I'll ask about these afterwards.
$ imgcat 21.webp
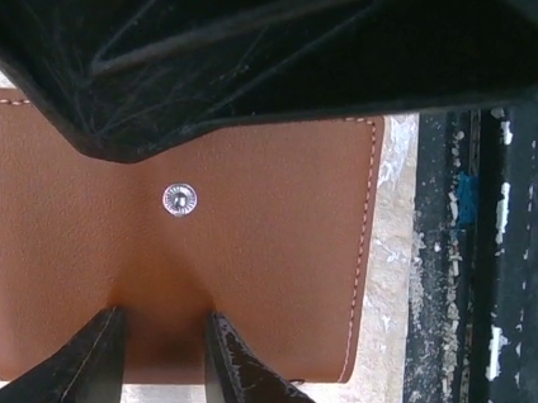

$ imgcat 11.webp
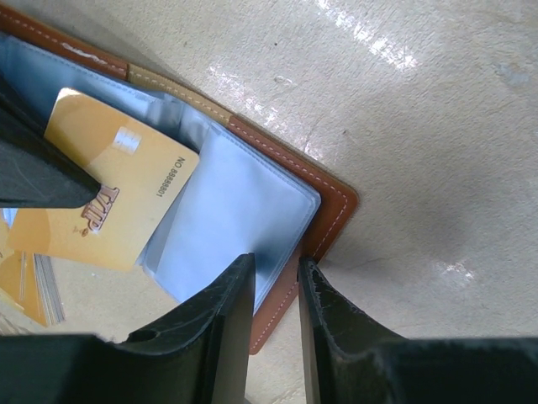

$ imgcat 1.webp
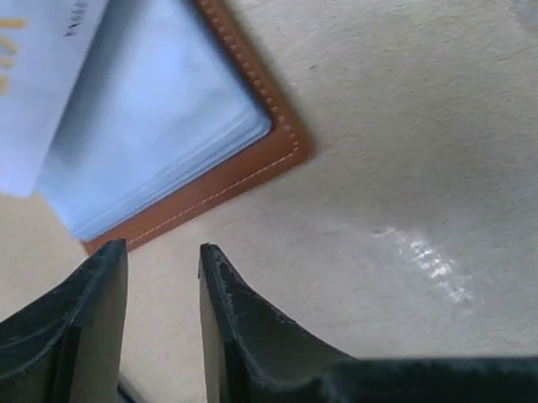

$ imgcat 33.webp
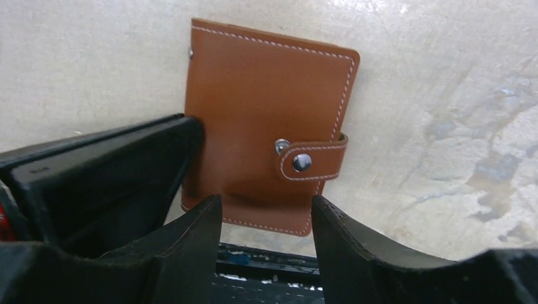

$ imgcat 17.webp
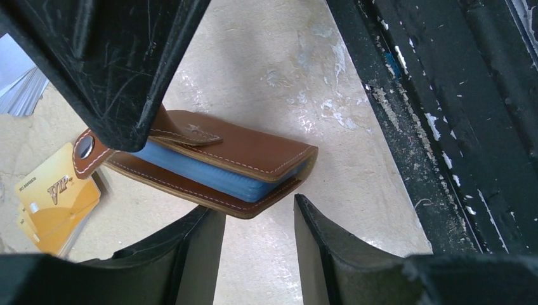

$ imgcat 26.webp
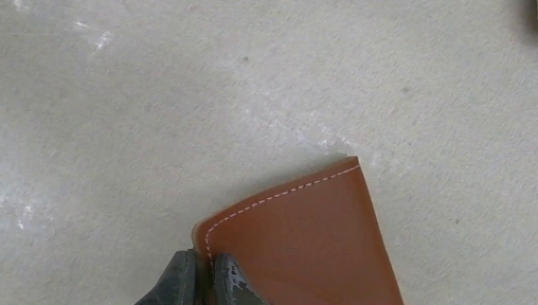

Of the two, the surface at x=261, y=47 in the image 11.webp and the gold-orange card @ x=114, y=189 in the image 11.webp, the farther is the gold-orange card @ x=114, y=189 in the image 11.webp.
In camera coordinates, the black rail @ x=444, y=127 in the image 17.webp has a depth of 166 mm.
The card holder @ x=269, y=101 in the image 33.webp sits 143 mm from the camera.
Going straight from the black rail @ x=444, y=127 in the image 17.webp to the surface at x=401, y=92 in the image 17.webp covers 33 mm.
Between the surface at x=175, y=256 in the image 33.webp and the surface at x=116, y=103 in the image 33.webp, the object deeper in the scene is the surface at x=116, y=103 in the image 33.webp.
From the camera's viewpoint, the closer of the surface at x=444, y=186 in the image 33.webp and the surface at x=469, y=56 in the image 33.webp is the surface at x=469, y=56 in the image 33.webp.
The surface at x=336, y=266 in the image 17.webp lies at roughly 59 mm from the camera.
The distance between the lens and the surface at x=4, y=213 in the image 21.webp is 131 mm.
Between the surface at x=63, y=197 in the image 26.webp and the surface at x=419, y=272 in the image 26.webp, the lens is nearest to the surface at x=63, y=197 in the image 26.webp.
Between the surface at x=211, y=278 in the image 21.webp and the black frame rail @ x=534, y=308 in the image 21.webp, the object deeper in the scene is the black frame rail @ x=534, y=308 in the image 21.webp.
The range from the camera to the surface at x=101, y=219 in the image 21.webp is 137 mm.
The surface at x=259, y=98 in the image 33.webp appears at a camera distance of 143 mm.
